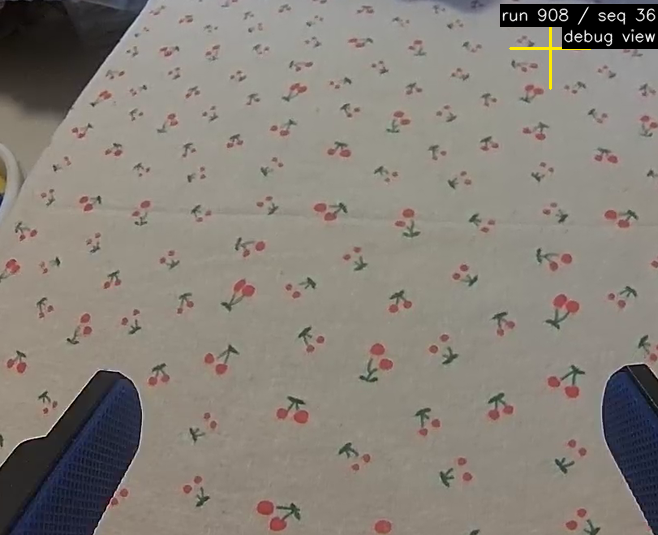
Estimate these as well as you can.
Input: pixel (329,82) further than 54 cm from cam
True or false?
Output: False.
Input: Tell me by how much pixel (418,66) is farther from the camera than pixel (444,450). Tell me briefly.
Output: That's about 15.1 cm.
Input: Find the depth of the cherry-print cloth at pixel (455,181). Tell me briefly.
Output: It's 30.6 cm away.
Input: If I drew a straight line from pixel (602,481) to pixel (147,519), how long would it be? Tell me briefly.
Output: Approximately 19.7 cm.
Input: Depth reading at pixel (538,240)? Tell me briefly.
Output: Pixel (538,240) sits about 27.2 cm away.
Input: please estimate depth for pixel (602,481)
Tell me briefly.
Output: 19.8 cm.
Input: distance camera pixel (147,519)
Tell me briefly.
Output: Looks like 22.4 cm.
